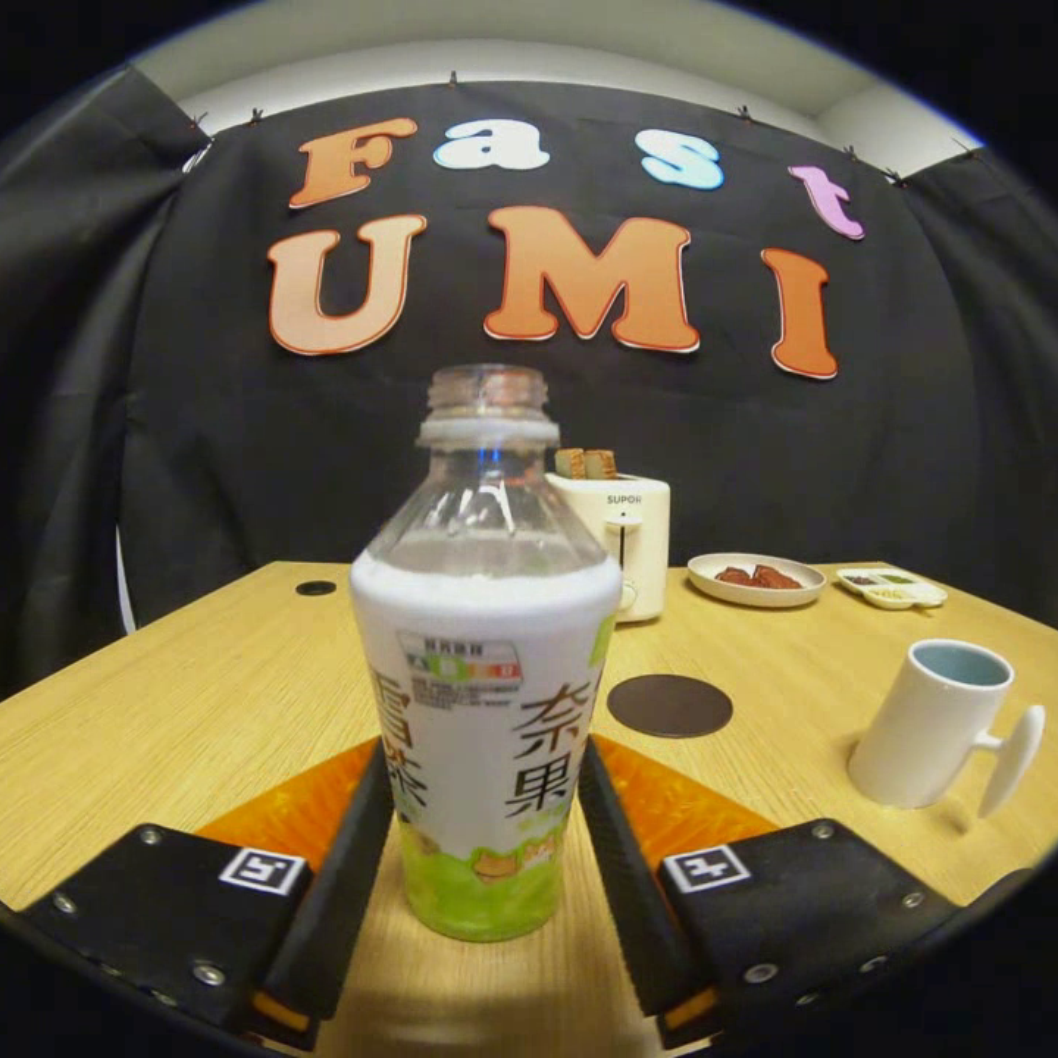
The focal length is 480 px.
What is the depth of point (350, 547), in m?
0.762
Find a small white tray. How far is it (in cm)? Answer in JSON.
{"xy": [892, 589], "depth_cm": 47.9}
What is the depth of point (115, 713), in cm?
24.2
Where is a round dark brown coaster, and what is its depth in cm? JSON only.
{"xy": [669, 706], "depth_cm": 29.3}
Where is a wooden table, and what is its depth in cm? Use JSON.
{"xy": [169, 706], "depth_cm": 26.8}
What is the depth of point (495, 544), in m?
0.094
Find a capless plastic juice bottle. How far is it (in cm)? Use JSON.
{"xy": [479, 691], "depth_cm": 9.2}
